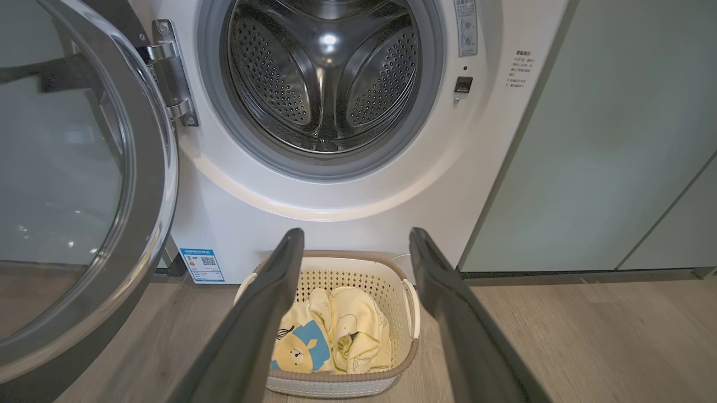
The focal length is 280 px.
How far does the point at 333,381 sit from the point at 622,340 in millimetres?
692

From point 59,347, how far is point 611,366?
880 millimetres

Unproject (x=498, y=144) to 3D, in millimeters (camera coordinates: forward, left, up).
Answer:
(430, -222, 78)

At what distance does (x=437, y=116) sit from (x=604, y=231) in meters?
0.483

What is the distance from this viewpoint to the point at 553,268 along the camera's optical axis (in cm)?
64.3

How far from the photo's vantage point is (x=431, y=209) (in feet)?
1.666

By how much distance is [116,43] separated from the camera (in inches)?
7.77

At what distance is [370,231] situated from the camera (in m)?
0.537

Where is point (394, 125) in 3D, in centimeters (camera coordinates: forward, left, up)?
(43.6, -5.9, 11.0)

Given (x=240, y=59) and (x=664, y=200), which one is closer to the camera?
(x=240, y=59)

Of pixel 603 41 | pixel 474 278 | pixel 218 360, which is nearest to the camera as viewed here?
pixel 218 360

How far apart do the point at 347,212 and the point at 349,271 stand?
5.52 inches

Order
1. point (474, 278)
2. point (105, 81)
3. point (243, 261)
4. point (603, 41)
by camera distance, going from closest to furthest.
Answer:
point (105, 81) → point (603, 41) → point (243, 261) → point (474, 278)

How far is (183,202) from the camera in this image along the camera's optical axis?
0.483 meters

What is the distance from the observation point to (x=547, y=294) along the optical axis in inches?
27.55

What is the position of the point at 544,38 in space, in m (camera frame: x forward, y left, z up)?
(0.338, -0.238, 0.199)

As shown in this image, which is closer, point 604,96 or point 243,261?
point 604,96

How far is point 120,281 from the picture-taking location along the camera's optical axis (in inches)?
9.51

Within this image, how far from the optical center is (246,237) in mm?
537

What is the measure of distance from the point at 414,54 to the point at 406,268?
0.428 metres

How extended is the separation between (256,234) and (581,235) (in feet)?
2.229

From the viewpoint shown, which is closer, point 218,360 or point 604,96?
point 218,360

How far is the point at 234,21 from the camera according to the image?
34.6cm
